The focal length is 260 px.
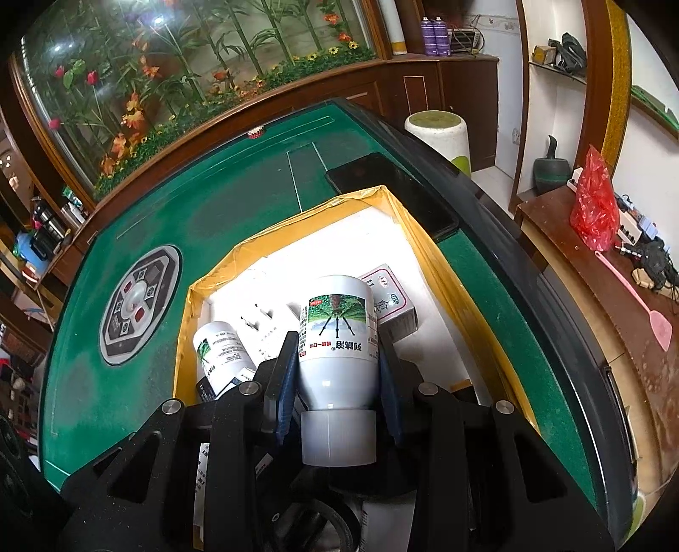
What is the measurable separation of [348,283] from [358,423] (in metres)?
0.06

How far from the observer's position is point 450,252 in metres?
0.19

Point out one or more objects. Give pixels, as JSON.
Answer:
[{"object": "pink fly swatter", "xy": [660, 328]}, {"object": "red plastic bag", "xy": [594, 204]}]

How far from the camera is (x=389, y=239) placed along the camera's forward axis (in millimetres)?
177

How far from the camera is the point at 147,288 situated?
11.22 inches

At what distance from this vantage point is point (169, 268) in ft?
0.96

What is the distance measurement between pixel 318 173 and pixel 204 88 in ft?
3.64

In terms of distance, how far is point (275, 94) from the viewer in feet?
3.05

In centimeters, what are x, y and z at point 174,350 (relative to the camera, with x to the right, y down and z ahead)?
(-15.6, 7.0, 21.2)

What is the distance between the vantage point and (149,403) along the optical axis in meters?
0.18

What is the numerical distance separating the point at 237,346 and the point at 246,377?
0.02 meters

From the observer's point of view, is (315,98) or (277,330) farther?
(315,98)

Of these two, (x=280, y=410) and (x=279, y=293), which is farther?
(x=279, y=293)

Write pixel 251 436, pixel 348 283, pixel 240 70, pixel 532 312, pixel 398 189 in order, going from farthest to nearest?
pixel 240 70, pixel 398 189, pixel 532 312, pixel 348 283, pixel 251 436

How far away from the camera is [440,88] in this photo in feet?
3.04

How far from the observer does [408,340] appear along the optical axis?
0.14 m

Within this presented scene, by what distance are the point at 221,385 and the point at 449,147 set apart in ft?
3.50

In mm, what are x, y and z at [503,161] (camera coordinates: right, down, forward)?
(1007, -695, 1229)
